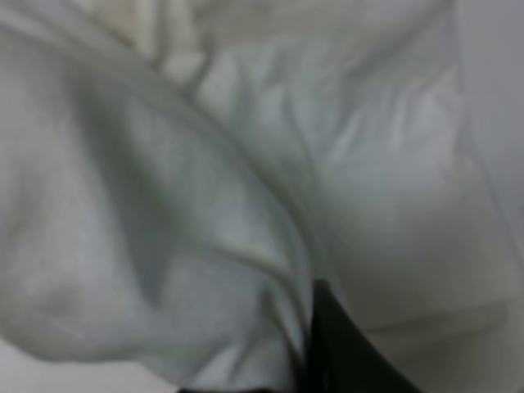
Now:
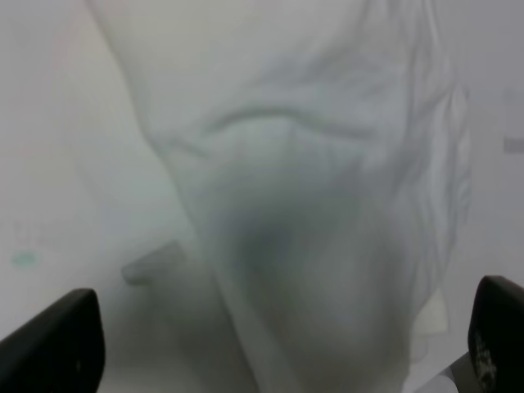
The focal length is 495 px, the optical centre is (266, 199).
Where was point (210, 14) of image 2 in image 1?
[281, 31]
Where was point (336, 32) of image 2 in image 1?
[402, 16]
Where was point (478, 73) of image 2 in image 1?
out of view
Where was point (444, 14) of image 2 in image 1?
out of view
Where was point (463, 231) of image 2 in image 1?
out of view
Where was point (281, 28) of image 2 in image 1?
[348, 26]
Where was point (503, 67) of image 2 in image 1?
out of view
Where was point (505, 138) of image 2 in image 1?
out of view
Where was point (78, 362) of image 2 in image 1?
on the gripper
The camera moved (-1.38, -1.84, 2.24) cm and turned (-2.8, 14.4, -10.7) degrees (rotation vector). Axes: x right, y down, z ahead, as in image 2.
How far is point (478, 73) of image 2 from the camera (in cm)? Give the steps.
In image 1: out of view, so can't triangulate
Estimated depth ≈ 32.8 cm
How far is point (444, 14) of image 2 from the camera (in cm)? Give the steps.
In image 1: out of view, so can't triangulate
Estimated depth ≈ 31.3 cm
